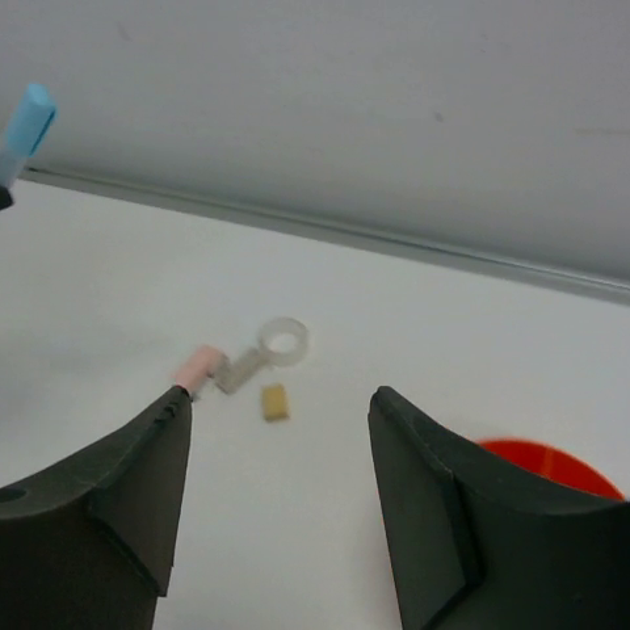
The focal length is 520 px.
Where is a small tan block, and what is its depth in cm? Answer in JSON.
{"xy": [273, 397], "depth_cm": 49.5}
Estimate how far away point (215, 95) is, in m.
0.636
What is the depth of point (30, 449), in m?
0.509
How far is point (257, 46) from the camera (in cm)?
56.4
